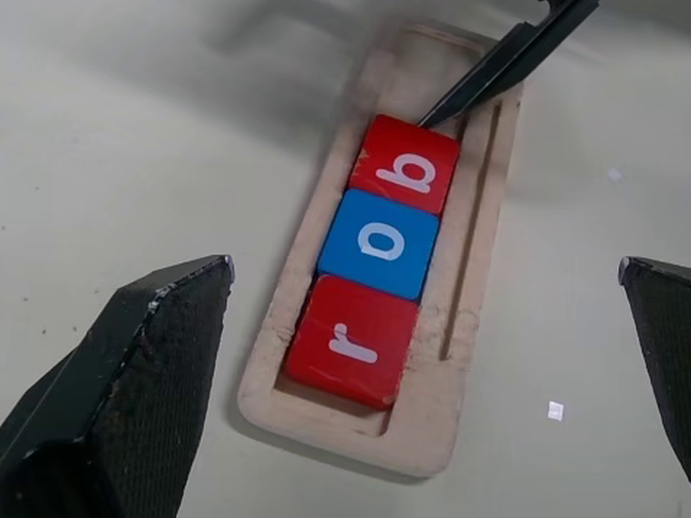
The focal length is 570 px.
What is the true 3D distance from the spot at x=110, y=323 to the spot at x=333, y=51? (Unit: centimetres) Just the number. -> 17
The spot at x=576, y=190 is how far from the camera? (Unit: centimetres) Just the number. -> 20
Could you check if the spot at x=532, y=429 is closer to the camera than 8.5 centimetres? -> No
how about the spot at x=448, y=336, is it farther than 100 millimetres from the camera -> Yes
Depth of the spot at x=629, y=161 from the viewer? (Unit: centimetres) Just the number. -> 21
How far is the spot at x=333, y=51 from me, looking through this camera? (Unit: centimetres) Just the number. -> 22
